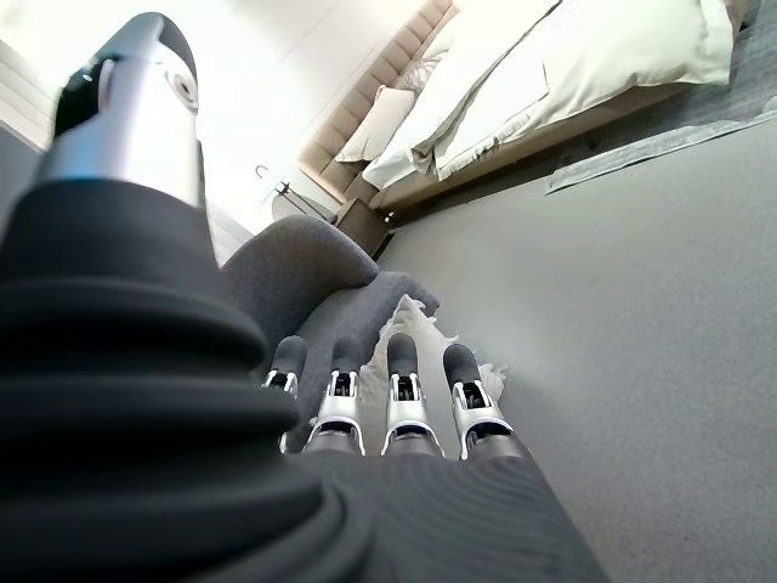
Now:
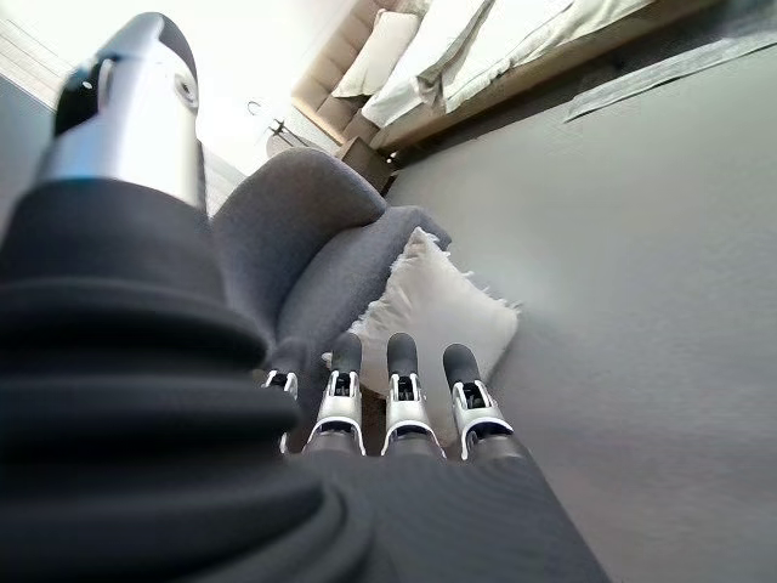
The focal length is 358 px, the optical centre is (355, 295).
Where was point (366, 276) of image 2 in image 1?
[356, 339]
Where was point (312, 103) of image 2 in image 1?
[316, 167]
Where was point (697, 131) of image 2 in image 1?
[665, 210]
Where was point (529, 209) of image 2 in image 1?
[515, 274]
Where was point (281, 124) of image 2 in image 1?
[286, 186]
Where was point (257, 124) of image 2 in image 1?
[264, 186]
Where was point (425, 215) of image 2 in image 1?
[413, 282]
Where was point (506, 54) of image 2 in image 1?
[491, 133]
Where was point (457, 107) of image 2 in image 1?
[448, 176]
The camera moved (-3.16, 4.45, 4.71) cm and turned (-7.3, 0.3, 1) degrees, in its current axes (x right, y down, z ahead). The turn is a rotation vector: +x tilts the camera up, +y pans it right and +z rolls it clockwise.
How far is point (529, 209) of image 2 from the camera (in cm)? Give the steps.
In image 1: (515, 274)
Lens distortion: small
Corrected for the turn = (515, 274) rotated by (7.3, -0.3, -1) degrees = (515, 225)
Parallax in y = 225 - 209 = 16 px
Pixels from centre = 225 - 295 = -70 px
Depth = (focal length * move down - pixels from centre * move ahead) / parallax = (358 * 4.45 - (-70) * 4.71) / 16 = (1593.1 - (-329.7)) / 16 = 1922.8 / 16 = 120.2 cm
